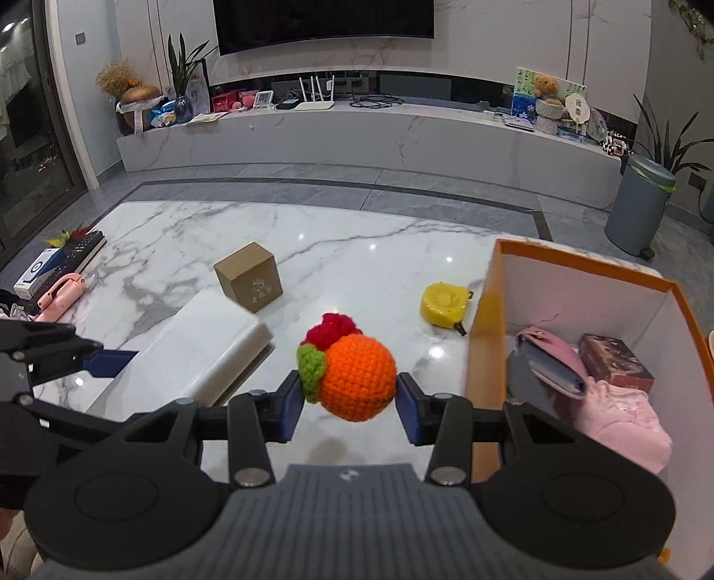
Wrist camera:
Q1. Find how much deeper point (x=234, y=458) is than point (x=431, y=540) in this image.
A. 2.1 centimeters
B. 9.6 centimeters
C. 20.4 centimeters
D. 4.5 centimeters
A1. A. 2.1 centimeters

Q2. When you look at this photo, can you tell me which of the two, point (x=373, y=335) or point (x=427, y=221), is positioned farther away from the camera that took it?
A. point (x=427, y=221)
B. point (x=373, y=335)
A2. A. point (x=427, y=221)

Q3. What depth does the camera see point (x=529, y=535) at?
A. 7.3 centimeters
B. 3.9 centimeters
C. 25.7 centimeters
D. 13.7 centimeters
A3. B. 3.9 centimeters

